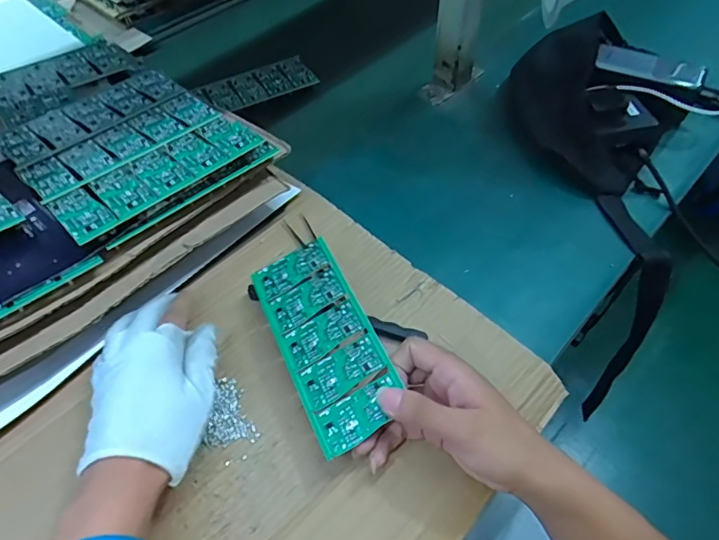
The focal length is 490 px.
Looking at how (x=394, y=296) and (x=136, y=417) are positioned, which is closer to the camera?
(x=136, y=417)

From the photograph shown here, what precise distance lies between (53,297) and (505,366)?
1.221ft

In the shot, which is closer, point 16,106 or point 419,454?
point 419,454

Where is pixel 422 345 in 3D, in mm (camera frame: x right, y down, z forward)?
(47, 56, 364)

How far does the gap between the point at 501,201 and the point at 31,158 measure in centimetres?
46.8

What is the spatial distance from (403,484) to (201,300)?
24.2 centimetres

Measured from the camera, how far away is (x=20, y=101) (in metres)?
0.514

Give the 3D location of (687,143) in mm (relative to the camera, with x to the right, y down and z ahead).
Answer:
(366, -142, 550)

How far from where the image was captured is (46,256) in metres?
0.394

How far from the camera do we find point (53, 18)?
63.4 cm

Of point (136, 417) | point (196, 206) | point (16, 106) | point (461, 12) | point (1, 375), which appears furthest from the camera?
point (461, 12)

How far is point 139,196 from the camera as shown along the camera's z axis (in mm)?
413

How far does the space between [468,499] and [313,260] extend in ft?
0.742

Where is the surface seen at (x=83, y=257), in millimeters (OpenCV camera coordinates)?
(-223, -10, 397)

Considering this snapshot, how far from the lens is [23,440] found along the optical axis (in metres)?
0.387

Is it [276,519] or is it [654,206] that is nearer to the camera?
[276,519]

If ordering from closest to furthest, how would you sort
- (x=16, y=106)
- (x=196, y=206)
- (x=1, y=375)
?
(x=1, y=375), (x=196, y=206), (x=16, y=106)

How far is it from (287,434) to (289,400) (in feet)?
0.088

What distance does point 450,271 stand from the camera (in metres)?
0.571

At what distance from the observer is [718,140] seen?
53.3cm

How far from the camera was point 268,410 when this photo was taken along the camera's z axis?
40.0 centimetres

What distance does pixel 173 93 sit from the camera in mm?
519

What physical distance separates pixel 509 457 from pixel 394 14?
0.598m
